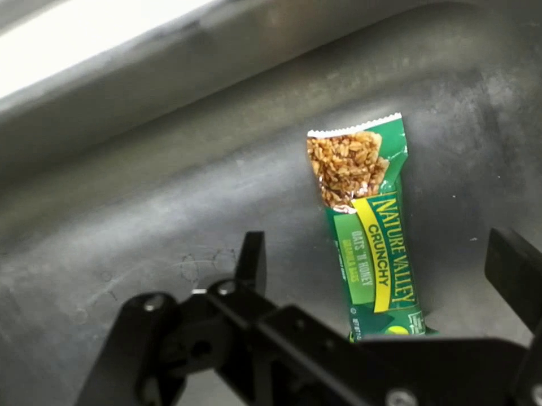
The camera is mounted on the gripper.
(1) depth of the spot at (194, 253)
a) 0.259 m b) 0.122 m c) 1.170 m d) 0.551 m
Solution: a) 0.259 m
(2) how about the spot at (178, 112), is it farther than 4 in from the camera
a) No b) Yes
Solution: b) Yes
